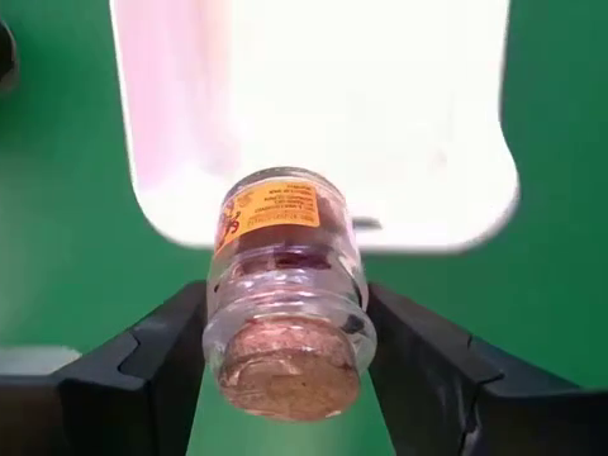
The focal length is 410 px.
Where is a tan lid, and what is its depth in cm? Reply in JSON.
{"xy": [290, 371], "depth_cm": 7.9}
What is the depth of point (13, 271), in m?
0.301
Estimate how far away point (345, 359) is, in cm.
7.9
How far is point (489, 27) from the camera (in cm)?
18.6
